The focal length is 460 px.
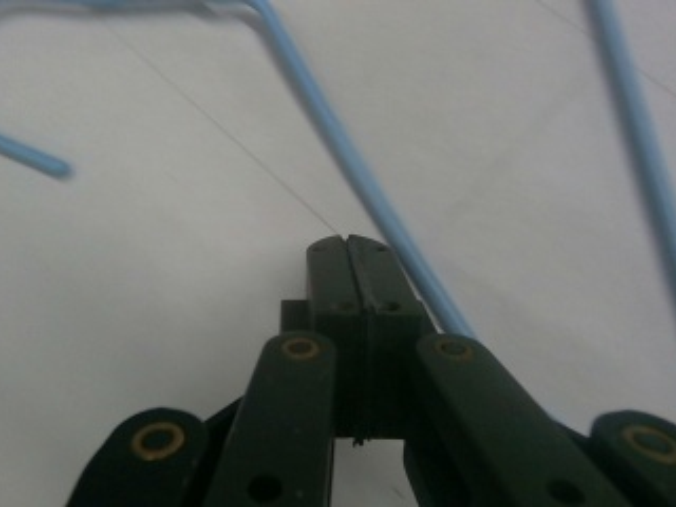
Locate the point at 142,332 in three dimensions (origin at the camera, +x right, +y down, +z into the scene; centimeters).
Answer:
(-5.0, 2.0, 11.5)

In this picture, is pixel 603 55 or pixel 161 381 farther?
pixel 603 55

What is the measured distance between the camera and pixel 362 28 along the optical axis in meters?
0.135

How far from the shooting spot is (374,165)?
0.126 meters

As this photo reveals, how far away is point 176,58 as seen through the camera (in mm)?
132

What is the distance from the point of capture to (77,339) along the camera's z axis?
0.373 ft

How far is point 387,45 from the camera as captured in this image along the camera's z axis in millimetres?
134

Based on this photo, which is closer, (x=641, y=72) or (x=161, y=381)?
(x=161, y=381)

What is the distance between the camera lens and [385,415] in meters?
0.076

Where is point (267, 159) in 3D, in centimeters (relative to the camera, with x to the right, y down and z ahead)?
(-2.0, -2.6, 12.5)

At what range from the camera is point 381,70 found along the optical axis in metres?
0.132

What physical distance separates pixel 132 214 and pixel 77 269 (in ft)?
0.067

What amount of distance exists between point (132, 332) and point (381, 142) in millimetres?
83

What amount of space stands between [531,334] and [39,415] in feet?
0.408

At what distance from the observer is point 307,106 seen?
12.9 centimetres

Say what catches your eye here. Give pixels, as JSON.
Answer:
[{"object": "hanger wire", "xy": [353, 167]}]

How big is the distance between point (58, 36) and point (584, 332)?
0.556 ft
